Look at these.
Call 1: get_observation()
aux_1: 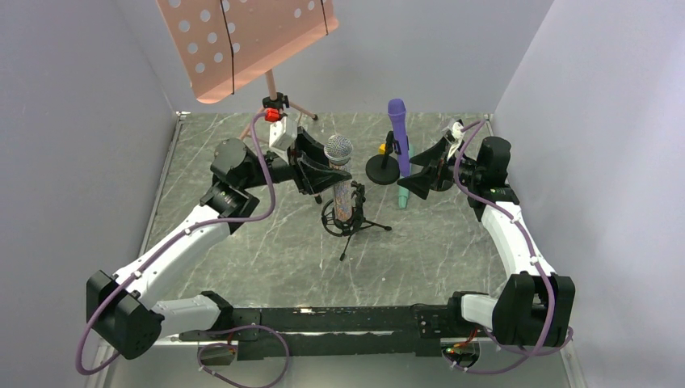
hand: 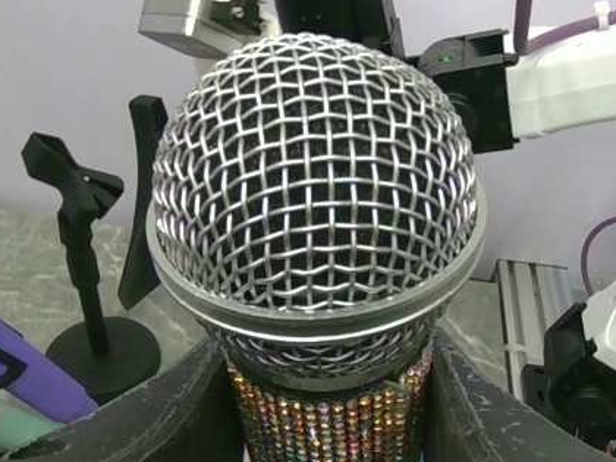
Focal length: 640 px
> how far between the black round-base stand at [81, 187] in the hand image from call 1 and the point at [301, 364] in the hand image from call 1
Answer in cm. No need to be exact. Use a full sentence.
The distance from the black round-base stand at [81, 187] in the hand image from call 1 to the point at [301, 364] in the hand image from call 1 is 46 cm.
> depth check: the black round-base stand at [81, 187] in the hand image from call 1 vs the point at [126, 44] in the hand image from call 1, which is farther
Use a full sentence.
Ranking the black round-base stand at [81, 187] in the hand image from call 1 and the point at [126, 44] in the hand image from call 1 by depth, the farther comes out as the point at [126, 44] in the hand image from call 1.
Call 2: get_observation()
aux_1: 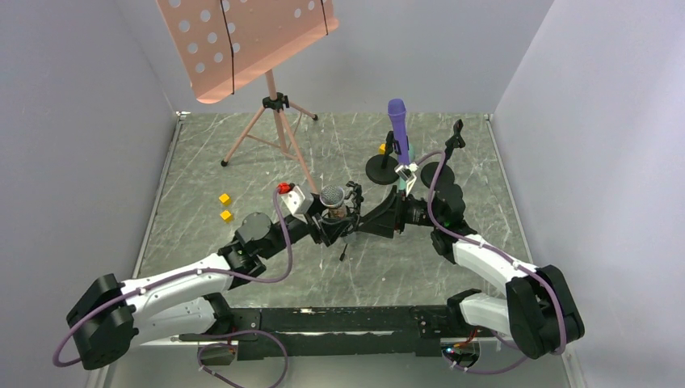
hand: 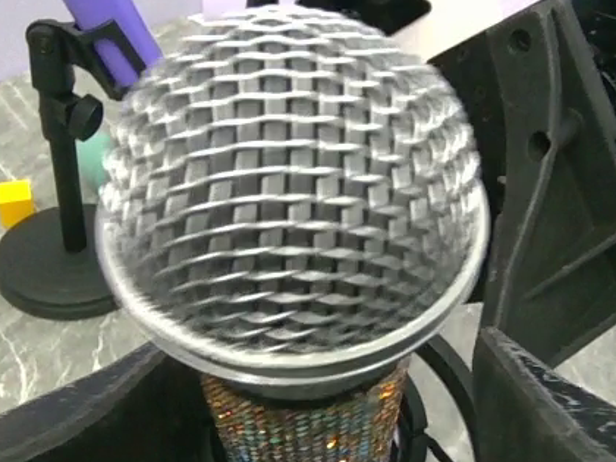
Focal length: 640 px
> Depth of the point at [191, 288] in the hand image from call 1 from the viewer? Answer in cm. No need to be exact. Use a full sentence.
The range from the camera to the point at [191, 288] in the hand image from call 1 is 8 cm.
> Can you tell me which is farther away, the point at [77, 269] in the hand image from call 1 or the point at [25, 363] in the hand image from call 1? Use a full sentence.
In terms of distance to the camera, between the point at [77, 269] in the hand image from call 1 and the point at [25, 363] in the hand image from call 1 the larger belongs to the point at [77, 269] in the hand image from call 1.
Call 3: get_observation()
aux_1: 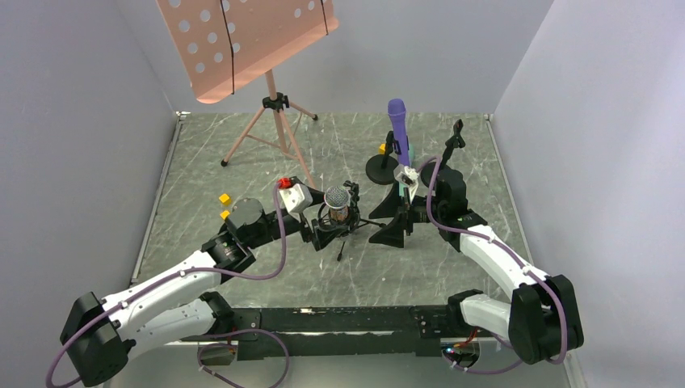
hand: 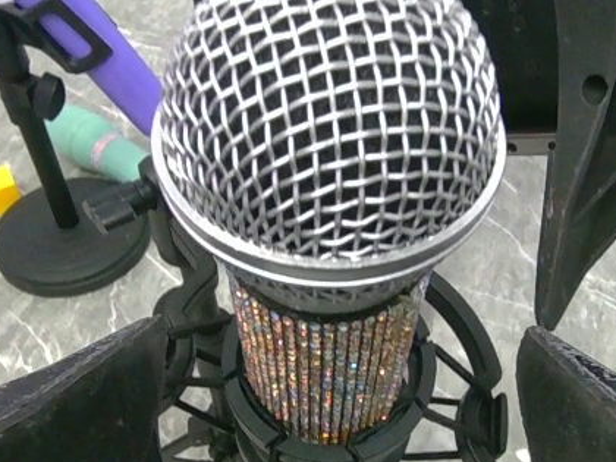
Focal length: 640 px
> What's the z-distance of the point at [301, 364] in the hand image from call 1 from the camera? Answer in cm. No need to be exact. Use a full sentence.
The distance from the camera to the point at [301, 364] in the hand image from call 1 is 9 cm.
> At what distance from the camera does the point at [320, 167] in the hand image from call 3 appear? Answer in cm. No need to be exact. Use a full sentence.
The distance between the lens and the point at [320, 167] in the hand image from call 3 is 9 cm.
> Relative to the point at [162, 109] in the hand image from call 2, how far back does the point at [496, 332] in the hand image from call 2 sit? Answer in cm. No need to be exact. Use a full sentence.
The depth of the point at [496, 332] in the hand image from call 2 minus the depth of the point at [162, 109] in the hand image from call 2 comes out to 5 cm.
